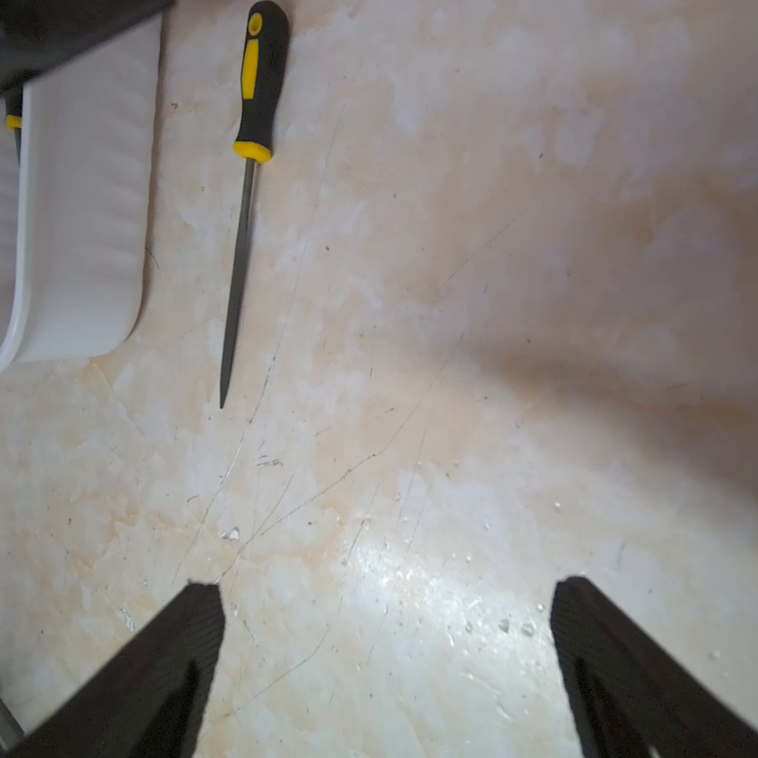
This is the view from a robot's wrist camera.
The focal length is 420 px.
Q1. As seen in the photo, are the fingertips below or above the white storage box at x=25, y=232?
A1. below

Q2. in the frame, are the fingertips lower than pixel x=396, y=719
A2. no

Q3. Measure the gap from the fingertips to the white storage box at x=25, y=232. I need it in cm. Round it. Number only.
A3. 21

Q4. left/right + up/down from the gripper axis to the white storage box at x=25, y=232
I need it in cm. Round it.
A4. left: 16, then up: 6

